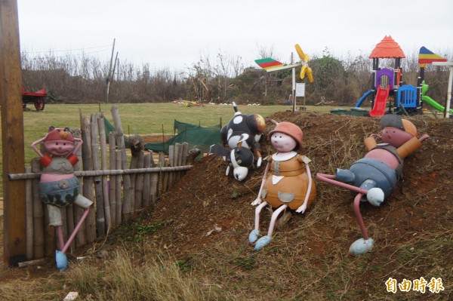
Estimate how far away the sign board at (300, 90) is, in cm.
1096.9
